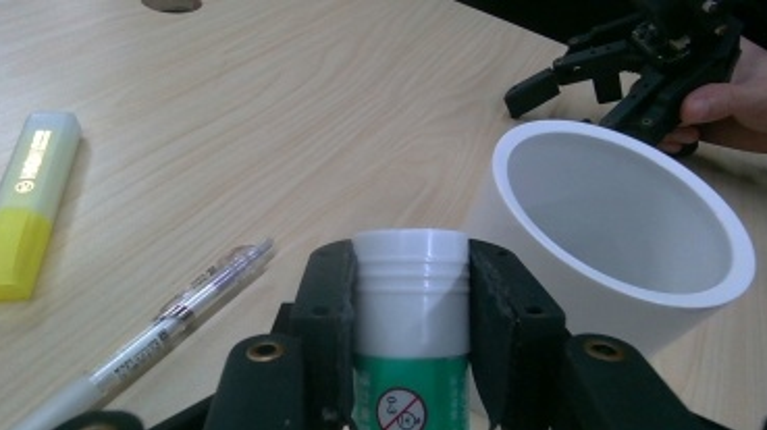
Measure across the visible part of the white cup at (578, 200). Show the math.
True size ≈ 8.2 cm
Edge pixels: (507, 133), (703, 316)
Size in pixels = √((703 − 507)² + (316 − 133)²) = 268 px
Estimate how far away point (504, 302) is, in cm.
8.0
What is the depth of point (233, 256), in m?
0.209
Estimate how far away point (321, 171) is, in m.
0.274
